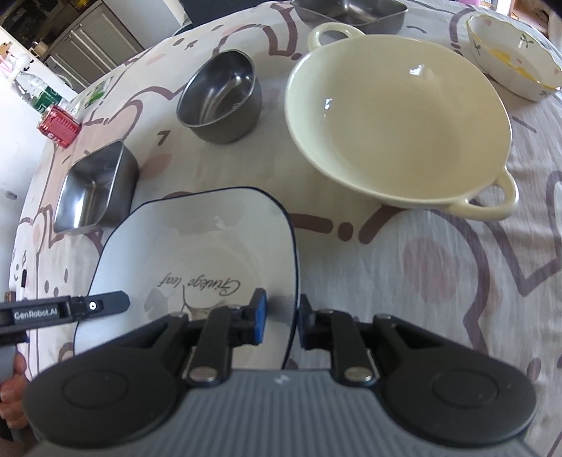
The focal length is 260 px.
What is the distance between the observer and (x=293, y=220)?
20.7cm

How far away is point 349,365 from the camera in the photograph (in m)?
0.06

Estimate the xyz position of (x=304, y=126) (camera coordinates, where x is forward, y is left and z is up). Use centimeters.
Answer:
(17.9, -1.7, 8.2)

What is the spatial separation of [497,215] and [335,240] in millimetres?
118

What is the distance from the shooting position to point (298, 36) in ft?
0.91

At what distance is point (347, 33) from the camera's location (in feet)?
0.62

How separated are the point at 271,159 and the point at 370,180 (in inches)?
3.50

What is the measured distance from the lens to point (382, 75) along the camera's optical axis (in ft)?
0.66

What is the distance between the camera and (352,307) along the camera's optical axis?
17.7 centimetres

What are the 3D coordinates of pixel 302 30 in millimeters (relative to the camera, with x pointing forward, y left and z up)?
(279, -30, 290)

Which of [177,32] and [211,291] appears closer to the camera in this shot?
[211,291]

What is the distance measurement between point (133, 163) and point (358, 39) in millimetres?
271

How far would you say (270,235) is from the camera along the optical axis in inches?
6.06

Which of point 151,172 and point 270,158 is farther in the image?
point 151,172

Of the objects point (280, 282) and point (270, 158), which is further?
point (270, 158)

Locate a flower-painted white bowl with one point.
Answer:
(513, 59)

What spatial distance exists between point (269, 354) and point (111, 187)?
221 mm

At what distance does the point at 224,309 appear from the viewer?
0.300 feet
